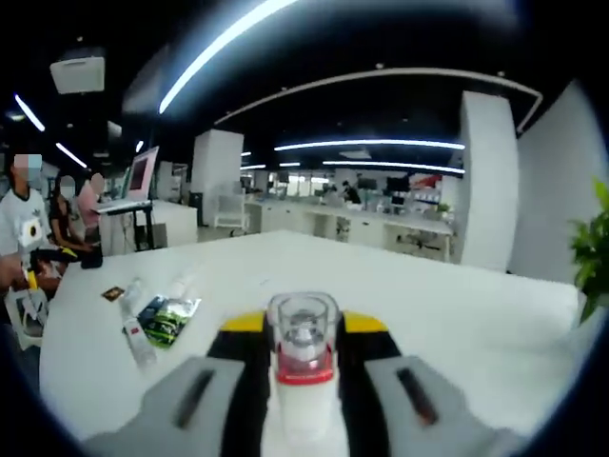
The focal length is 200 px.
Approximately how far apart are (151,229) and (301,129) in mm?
4633

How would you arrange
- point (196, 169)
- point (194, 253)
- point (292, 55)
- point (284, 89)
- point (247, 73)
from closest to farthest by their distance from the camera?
point (194, 253)
point (292, 55)
point (247, 73)
point (284, 89)
point (196, 169)

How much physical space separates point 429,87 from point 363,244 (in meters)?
2.42

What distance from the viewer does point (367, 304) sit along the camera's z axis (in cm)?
41.7

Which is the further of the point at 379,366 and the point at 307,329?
the point at 307,329

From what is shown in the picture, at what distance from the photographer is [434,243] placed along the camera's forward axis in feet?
10.22

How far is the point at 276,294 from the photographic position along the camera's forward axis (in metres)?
0.45

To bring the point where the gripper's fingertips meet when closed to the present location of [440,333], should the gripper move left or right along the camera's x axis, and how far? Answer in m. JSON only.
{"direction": "right", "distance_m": 0.255}

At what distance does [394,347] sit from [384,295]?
43.5cm

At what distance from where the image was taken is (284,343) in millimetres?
92

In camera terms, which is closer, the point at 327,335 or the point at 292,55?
the point at 327,335

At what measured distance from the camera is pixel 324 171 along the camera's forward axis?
17.715 feet

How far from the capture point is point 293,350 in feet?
0.30

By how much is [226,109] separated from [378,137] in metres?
3.56

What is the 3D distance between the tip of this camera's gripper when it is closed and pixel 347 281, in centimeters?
44.2

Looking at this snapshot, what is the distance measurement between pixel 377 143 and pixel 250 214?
341.9 centimetres

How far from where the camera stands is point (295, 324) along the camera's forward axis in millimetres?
94

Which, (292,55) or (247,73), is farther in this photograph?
(247,73)

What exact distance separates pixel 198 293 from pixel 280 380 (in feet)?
1.28

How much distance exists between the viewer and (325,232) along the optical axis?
3429mm

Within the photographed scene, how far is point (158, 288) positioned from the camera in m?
0.38

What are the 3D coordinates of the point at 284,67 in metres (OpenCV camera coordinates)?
(-0.274, -2.259, 2.183)

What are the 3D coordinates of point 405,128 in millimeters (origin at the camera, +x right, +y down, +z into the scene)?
(2159, -2050, 3446)

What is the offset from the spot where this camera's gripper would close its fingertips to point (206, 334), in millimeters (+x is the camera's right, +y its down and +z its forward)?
(-174, 129, 144)

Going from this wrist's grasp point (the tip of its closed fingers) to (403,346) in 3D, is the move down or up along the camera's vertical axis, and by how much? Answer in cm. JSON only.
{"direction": "down", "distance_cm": 15.2}

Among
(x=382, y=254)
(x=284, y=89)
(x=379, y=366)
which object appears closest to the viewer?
(x=379, y=366)

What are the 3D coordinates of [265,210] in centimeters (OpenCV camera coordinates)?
(-60.7, -23.7, 321.2)
